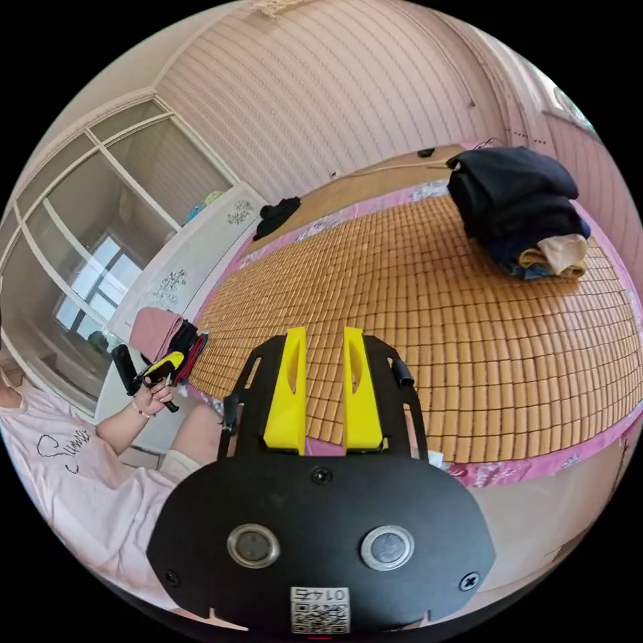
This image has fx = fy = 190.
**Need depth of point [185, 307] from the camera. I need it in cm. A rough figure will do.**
I'd say 105 cm.

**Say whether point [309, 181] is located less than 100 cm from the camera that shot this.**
no

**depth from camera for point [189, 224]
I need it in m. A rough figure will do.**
The camera is 1.06 m from point [189, 224].

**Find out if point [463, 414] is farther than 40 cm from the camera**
no

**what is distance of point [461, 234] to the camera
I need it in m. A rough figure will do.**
Its depth is about 0.38 m.

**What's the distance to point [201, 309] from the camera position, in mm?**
It's 1104 mm away.

